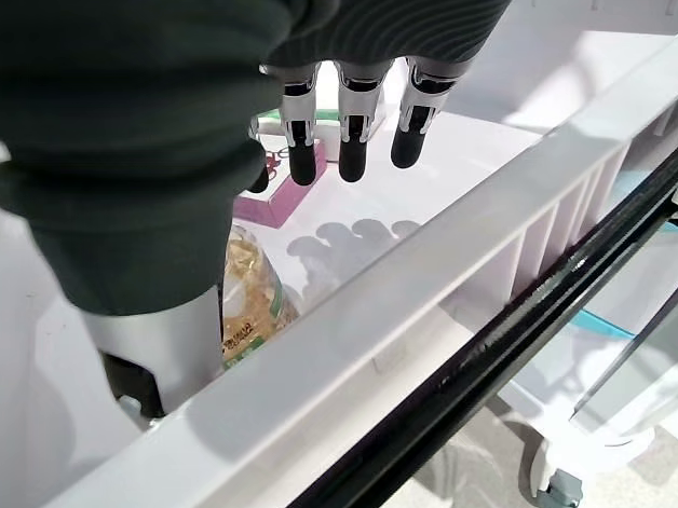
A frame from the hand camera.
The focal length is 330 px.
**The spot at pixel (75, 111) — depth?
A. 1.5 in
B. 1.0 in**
A

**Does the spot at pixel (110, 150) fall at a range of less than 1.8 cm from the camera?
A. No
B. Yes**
A

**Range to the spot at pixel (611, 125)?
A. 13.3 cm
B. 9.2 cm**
B

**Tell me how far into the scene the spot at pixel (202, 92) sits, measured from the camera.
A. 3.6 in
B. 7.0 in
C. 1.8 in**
C

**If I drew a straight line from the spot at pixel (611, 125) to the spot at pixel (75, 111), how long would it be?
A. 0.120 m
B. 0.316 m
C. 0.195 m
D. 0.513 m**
A

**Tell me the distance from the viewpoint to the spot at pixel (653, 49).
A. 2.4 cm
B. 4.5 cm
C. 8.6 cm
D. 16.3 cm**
D

